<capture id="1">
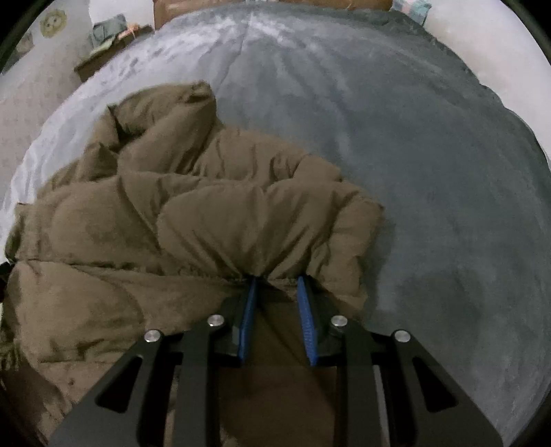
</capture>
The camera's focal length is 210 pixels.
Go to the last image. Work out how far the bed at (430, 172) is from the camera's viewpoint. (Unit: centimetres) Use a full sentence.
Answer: The camera is separated from the bed at (430, 172) by 18.8 cm.
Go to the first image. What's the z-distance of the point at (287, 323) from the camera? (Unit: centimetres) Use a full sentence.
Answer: The estimated depth of the point at (287, 323) from the camera is 10.4 cm.
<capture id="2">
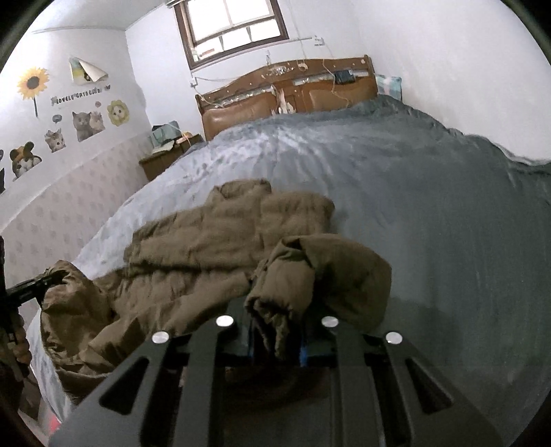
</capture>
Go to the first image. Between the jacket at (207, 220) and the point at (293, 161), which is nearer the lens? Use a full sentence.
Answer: Of the point at (293, 161) and the jacket at (207, 220), the camera is closer to the jacket at (207, 220).
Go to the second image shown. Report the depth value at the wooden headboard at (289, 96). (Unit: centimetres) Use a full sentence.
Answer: The z-distance from the camera to the wooden headboard at (289, 96) is 171.6 cm.
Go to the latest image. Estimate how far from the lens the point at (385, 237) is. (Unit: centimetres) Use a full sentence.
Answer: The distance between the lens and the point at (385, 237) is 34.2 cm.
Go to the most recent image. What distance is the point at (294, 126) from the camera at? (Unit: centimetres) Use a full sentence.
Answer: The point at (294, 126) lies at roughly 138.2 cm from the camera.
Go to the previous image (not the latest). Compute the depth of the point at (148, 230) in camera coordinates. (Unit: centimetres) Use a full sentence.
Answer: The distance from the camera to the point at (148, 230) is 11.9 cm.
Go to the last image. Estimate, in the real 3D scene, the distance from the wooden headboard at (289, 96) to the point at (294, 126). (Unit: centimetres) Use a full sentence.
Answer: The point at (294, 126) lies at a distance from the wooden headboard at (289, 96) of about 60.1 cm.
